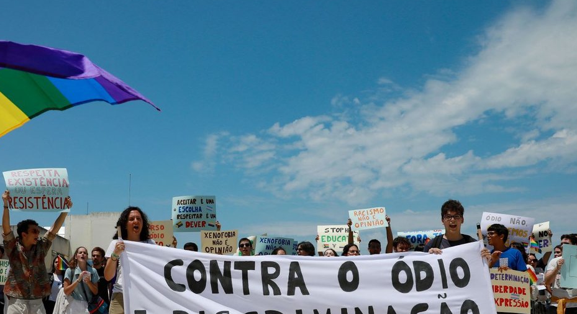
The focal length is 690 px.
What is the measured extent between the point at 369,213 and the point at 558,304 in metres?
9.23

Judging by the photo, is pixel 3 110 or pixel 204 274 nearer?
pixel 3 110

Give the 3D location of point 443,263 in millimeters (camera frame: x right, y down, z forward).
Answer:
(1545, 1070, 6978)

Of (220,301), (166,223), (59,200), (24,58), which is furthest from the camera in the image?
(166,223)

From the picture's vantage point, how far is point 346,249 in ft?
38.2

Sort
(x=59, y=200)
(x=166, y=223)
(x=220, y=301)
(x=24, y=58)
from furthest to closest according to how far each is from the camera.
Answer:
1. (x=166, y=223)
2. (x=59, y=200)
3. (x=220, y=301)
4. (x=24, y=58)

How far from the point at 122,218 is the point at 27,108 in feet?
8.01

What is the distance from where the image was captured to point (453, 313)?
22.4 ft

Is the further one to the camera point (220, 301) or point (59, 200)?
point (59, 200)

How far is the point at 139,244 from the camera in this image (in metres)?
6.86

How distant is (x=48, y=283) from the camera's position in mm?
8633

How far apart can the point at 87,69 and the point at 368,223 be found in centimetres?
1578

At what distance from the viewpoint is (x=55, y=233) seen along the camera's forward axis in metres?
8.08

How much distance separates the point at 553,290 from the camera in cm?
1083

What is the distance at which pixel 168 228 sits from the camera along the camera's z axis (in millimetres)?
16868

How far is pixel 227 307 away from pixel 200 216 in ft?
39.5

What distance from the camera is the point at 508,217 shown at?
53.9 feet

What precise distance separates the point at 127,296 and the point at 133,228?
810 millimetres

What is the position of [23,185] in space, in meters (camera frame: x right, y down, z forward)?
(-5.73, 0.61, 14.45)

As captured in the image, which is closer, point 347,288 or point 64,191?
point 347,288

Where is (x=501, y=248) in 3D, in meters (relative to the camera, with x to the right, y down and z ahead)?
(2.77, 1.20, 9.17)

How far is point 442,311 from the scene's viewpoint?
22.4 feet

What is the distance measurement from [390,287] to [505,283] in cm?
277
